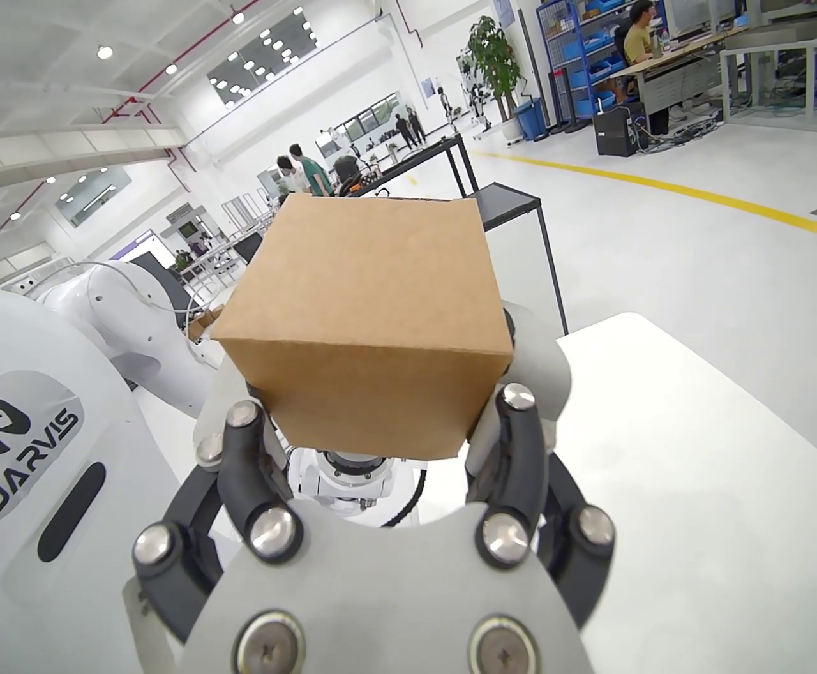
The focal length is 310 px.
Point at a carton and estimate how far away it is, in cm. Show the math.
Pixel: (364, 319)
Opposite edges: (217, 322), (508, 332)
Apparent size = sqrt((508 - 217)^2 + (332 - 322)^2) = 291 px
Physical size: about 7.8 cm
Distance from the camera = focal length * physical size / apparent size = 310 * 7.8 / 291 = 8.3 cm
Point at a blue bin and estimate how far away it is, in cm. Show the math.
Pixel: (528, 113)
Opposite edges: (526, 102), (536, 140)
Apparent size = sqrt((536 - 526)^2 + (140 - 102)^2) = 39 px
Physical size: about 58.3 cm
Distance from the camera = focal length * physical size / apparent size = 310 * 58.3 / 39 = 463.4 cm
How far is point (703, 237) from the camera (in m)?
1.733
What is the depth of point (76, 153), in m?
4.009
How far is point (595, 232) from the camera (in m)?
2.306
